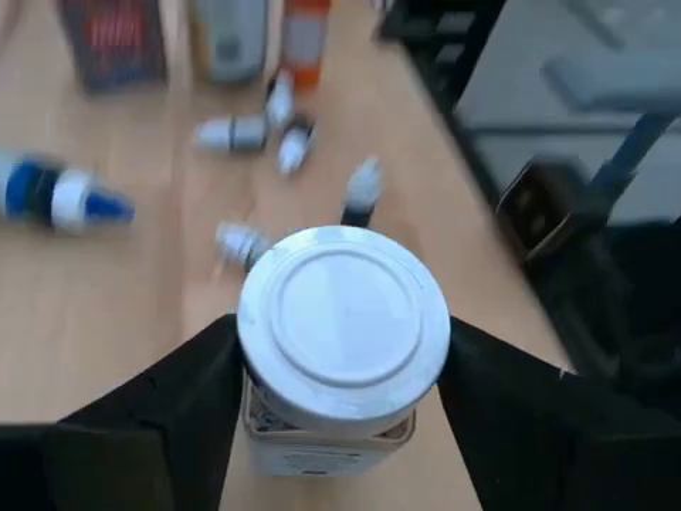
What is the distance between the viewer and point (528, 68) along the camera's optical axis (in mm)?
2142

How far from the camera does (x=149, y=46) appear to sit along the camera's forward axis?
312mm

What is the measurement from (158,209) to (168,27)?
0.700ft

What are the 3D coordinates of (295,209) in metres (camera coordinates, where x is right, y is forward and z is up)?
(-0.028, 0.287, 0.029)

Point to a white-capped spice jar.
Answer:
[341,348]

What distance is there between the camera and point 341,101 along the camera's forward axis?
0.363 meters

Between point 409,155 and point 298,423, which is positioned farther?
point 409,155

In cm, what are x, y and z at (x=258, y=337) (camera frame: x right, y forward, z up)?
(-1.7, 9.3, -1.7)

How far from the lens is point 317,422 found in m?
0.090

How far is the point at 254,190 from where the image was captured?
0.290 m

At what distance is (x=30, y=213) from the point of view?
0.745ft

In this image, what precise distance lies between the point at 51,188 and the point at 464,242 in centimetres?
24.0

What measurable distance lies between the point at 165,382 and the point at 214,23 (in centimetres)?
29.3

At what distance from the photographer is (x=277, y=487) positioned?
7.52 inches

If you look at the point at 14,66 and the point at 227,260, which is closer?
the point at 227,260

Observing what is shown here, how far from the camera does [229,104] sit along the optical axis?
0.338m

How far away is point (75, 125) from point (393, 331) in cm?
29.5

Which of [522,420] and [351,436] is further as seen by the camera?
[351,436]
